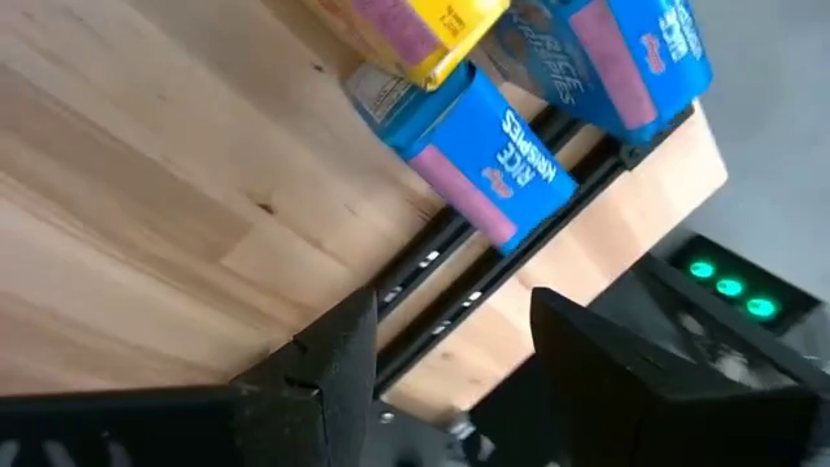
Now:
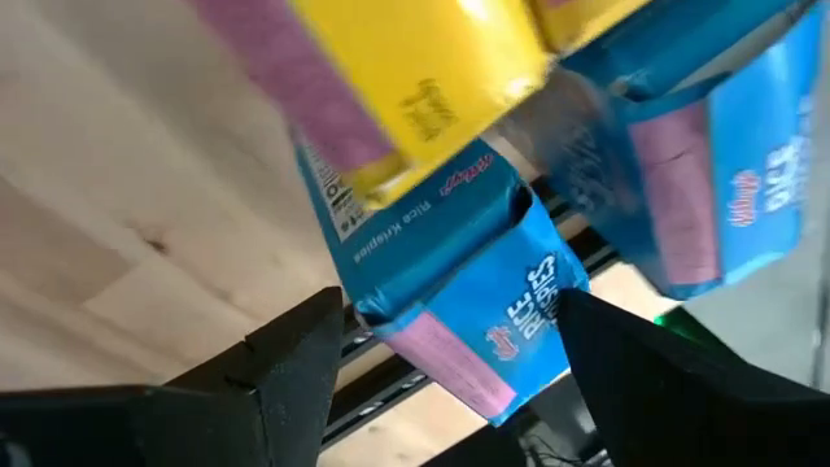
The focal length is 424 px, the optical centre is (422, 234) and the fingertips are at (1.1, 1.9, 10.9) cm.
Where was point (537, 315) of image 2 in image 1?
[527, 168]
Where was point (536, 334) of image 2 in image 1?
[529, 184]
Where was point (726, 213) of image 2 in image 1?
[647, 66]
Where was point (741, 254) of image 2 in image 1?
[667, 96]
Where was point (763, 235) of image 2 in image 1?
[680, 80]
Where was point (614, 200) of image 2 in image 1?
[582, 85]
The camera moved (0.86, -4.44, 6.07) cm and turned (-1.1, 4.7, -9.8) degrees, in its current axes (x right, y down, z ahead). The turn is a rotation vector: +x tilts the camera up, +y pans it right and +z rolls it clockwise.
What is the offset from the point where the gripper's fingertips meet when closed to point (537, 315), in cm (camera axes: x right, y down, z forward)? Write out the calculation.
Match in image 1: (527, 168)
Lens distortion: small
Corrected for the turn = (527, 168) rotated by (1.1, -4.7, 9.8) degrees = (501, 177)
Disparity in y = 177 - 315 = -138 px
Pixels from centre = 177 - 234 = -57 px
Depth = (focal length × move down - pixels from centre × move ahead) / disparity = (424 × (-4.44) - (-57) × 6.07) / (-138) = (-1882.56 - (-345.99)) / (-138) = -1536.57 / (-138) = 11.1 cm
Right of the camera = (x - centre x) × depth / focal length = (537 - 422) × 11.1 / 424 = 3.0 cm
Down from the camera = (y - centre y) × depth / focal length = (315 - 234) × 11.1 / 424 = 2.1 cm
From the fingertips = (right, down, depth) - fingertips = (3.0, 2.1, 11.1) - (1.1, 1.9, 10.9) = (1.9, 0.2, 0.2) cm
Between the fingers? yes
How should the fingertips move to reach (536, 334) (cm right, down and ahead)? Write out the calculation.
Match in image 1: (529, 184)
Lens distortion: small
Corrected for the turn = (529, 184) rotated by (1.1, -4.7, 9.8) degrees = (500, 192)
Disparity in y = 192 - 334 = -142 px
Pixels from centre = 192 - 234 = -42 px
Depth = (focal length × move down - pixels from centre × move ahead) / disparity = (424 × (-4.44) - (-42) × 6.07) / (-142) = (-1882.56 - (-254.94)) / (-142) = -1627.62 / (-142) = 11.5 cm
Right of the camera = (x - centre x) × depth / focal length = (536 - 422) × 11.5 / 424 = 3.1 cm
Down from the camera = (y - centre y) × depth / focal length = (334 - 234) × 11.5 / 424 = 2.7 cm
From the fingertips = (right, down, depth) - fingertips = (3.1, 2.7, 11.5) - (1.1, 1.9, 10.9) = (2.0, 0.8, 0.6) cm
Between the fingers? maybe
